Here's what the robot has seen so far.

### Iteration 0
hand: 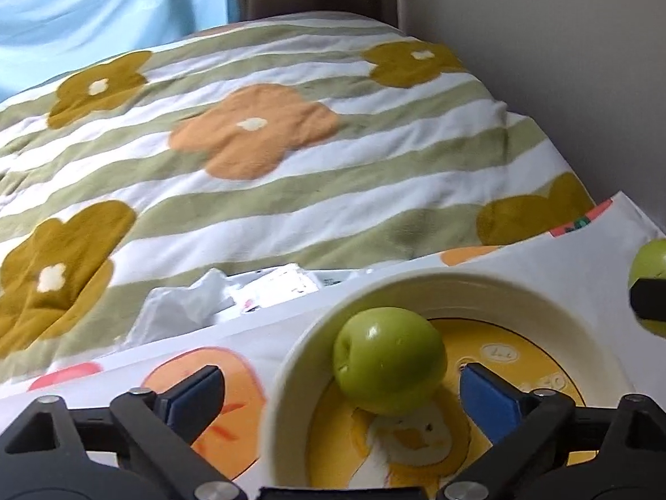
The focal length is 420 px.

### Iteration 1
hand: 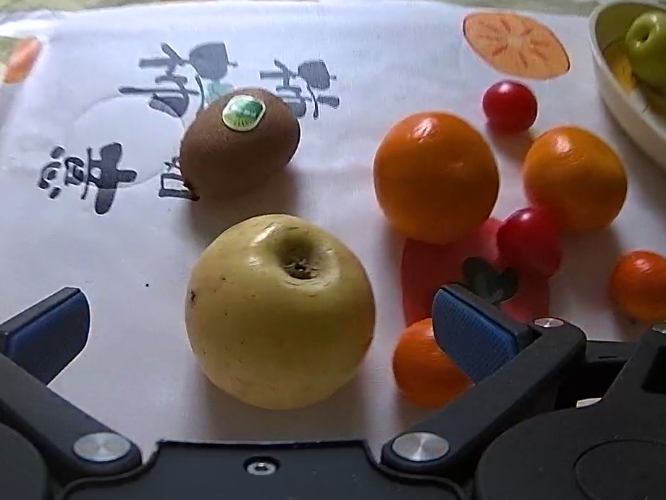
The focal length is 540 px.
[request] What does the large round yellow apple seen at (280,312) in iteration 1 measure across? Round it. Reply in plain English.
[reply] Something like 3 inches.
